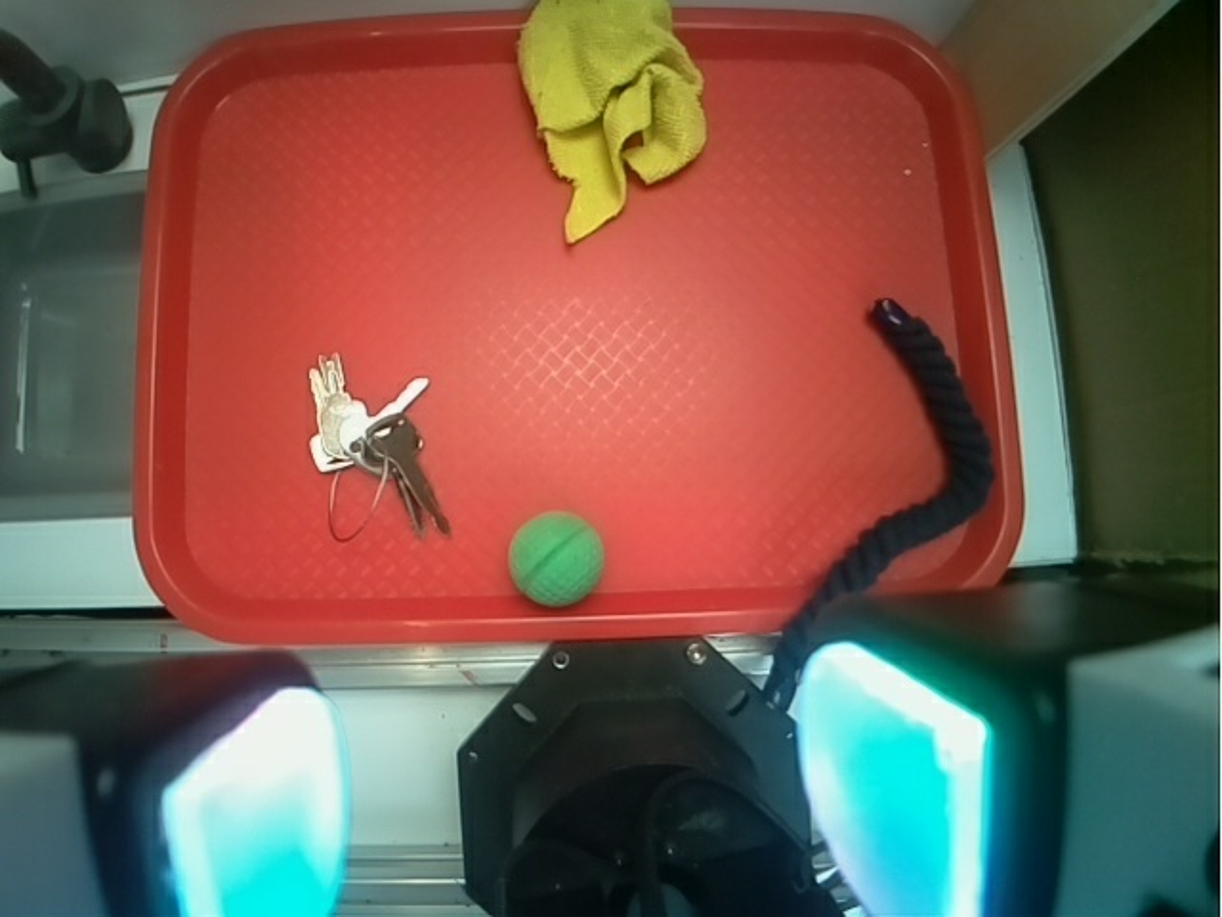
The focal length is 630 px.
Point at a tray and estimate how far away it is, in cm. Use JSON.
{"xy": [764, 287], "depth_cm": 33.7}
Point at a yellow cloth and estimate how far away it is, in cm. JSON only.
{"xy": [611, 98], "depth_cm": 32.7}
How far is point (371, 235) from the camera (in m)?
0.34
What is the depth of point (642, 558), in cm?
32.3
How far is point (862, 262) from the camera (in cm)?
33.9
